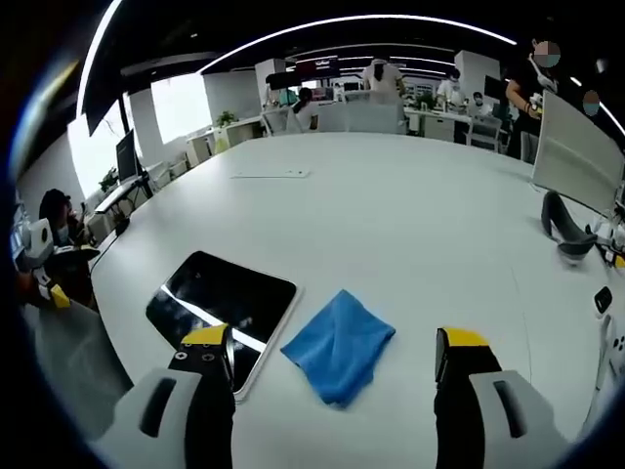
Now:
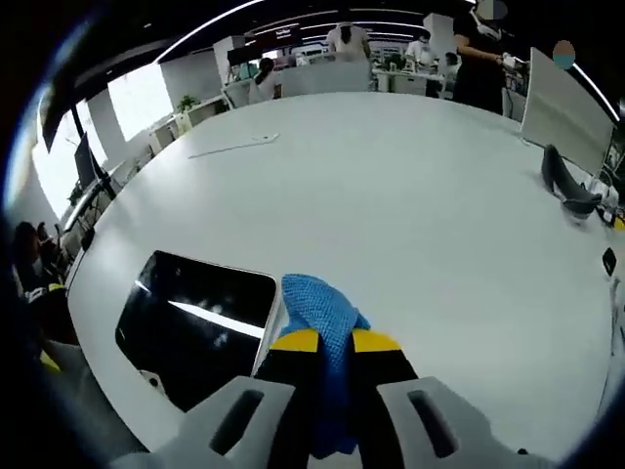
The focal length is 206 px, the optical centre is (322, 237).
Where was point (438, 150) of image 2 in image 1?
[445, 198]
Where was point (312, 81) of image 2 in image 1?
[346, 118]
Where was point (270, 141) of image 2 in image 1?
[304, 176]
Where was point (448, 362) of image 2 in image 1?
[415, 366]
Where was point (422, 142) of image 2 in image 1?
[433, 189]
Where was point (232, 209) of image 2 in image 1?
[265, 230]
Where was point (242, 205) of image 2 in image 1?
[274, 228]
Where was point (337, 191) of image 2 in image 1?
[351, 227]
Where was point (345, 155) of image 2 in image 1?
[363, 197]
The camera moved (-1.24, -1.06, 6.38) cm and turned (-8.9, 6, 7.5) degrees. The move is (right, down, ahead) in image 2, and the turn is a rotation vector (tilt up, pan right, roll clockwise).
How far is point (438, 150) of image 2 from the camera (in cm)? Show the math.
In image 1: (445, 198)
Lens distortion: too large to triangulate
Depth by eye ≈ 31.5 cm
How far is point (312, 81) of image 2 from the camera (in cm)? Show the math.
In image 1: (346, 118)
Lens distortion: too large to triangulate
Depth by eye ≈ 83.5 cm
